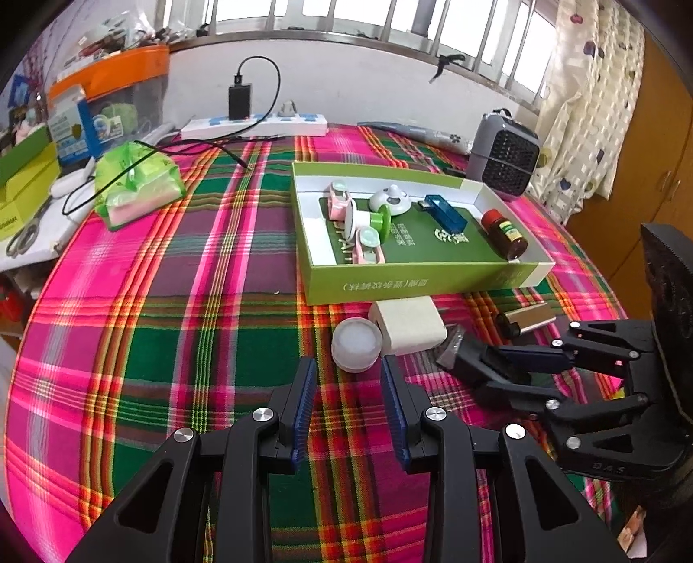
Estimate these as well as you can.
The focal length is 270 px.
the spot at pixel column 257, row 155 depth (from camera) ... 311 millimeters
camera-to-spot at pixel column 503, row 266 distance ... 182 millimeters
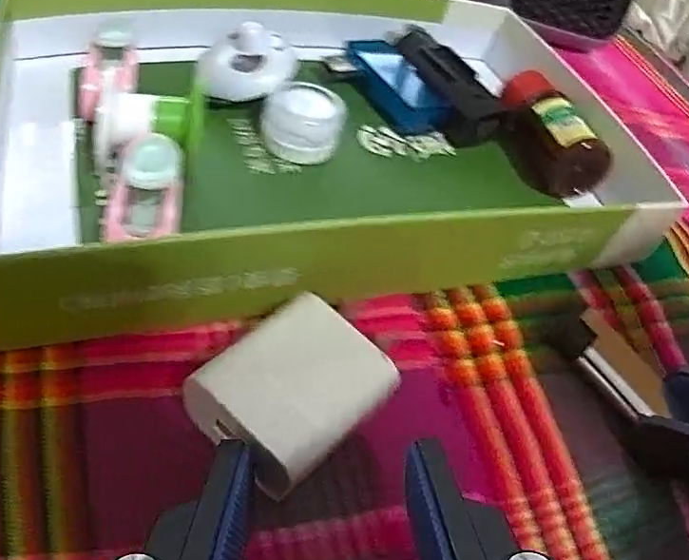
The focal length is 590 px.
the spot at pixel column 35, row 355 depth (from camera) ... 132 millimeters
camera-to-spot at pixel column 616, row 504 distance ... 149 millimeters
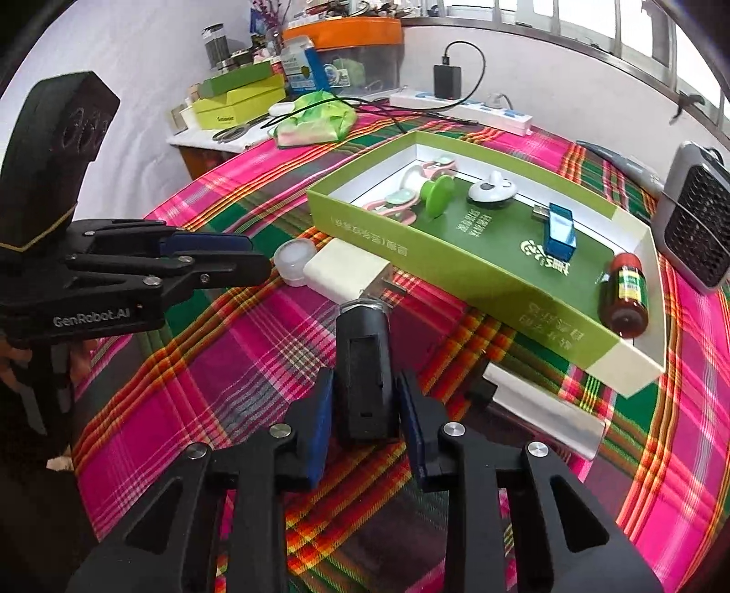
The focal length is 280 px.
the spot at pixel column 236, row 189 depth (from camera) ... 272 millimeters
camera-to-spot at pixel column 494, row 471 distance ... 58 millimeters
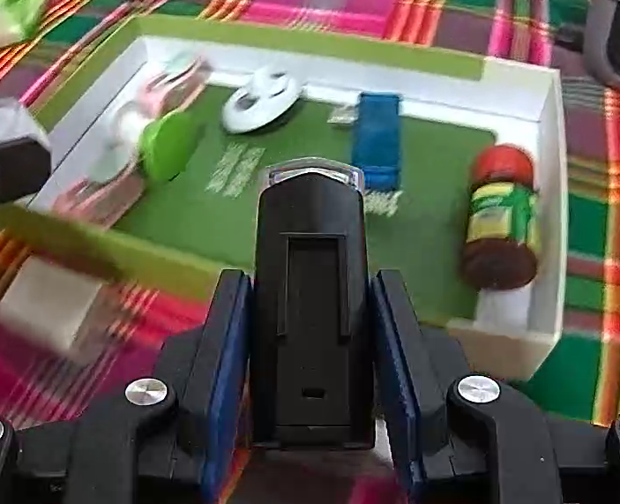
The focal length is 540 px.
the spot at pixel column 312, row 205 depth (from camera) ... 120 millimeters
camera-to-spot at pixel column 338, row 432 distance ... 105 millimeters
